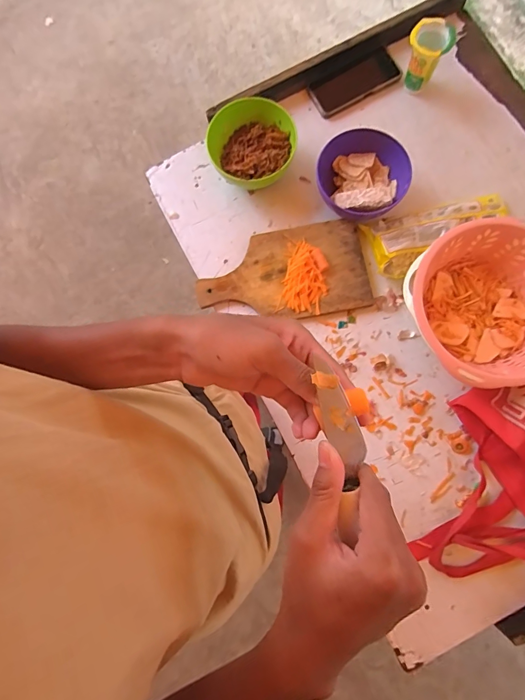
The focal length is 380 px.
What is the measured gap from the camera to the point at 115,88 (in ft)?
5.225

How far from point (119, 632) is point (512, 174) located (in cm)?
85.1

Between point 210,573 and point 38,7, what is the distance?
241.5 cm

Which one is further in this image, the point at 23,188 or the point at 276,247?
the point at 23,188

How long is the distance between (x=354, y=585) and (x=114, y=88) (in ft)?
6.412

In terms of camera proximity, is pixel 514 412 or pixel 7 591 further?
pixel 514 412

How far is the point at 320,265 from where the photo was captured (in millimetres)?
653

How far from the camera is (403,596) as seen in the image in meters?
0.215

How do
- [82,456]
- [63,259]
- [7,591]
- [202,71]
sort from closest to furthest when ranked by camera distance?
[7,591], [82,456], [63,259], [202,71]

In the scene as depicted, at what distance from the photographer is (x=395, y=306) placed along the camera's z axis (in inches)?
25.99

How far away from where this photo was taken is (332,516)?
9.43 inches

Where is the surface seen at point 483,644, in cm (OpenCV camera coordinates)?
(71.1, 94.8, 123.3)

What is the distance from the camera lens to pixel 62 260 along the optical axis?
1511 millimetres

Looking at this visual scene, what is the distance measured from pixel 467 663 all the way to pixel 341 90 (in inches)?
66.43

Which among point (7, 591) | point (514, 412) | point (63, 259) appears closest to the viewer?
point (7, 591)

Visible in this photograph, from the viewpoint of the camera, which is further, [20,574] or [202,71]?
[202,71]

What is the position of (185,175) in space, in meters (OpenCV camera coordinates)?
(-0.147, -0.332, 0.726)

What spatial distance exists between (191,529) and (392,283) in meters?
0.526

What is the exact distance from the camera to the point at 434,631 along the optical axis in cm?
57.5

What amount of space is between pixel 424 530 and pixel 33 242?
164.4 centimetres

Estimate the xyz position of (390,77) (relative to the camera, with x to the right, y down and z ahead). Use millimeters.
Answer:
(245, -521, 732)

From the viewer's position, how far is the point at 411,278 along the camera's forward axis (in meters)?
0.569

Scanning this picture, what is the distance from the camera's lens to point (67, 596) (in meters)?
0.185
